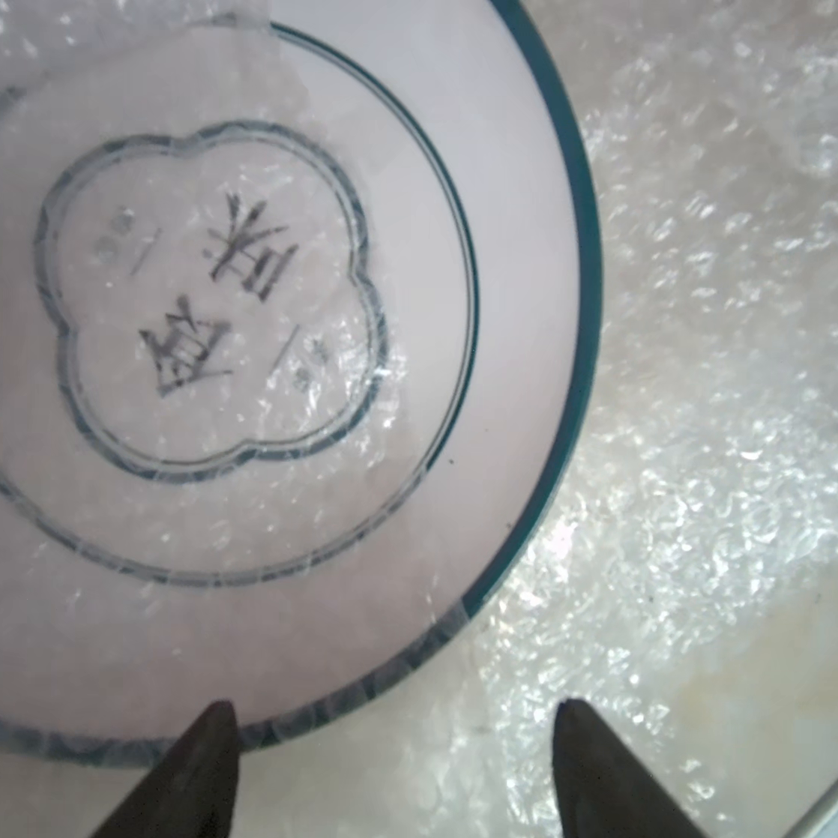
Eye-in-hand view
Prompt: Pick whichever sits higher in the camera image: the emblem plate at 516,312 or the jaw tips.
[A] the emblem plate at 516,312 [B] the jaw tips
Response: [A] the emblem plate at 516,312

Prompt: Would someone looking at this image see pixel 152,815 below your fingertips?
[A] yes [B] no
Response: [A] yes

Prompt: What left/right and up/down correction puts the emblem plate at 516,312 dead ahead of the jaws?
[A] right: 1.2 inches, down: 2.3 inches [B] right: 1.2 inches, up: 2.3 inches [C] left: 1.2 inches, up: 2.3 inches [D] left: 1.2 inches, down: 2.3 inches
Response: [B] right: 1.2 inches, up: 2.3 inches

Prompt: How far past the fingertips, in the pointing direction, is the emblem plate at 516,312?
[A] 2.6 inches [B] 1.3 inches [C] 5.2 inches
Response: [A] 2.6 inches

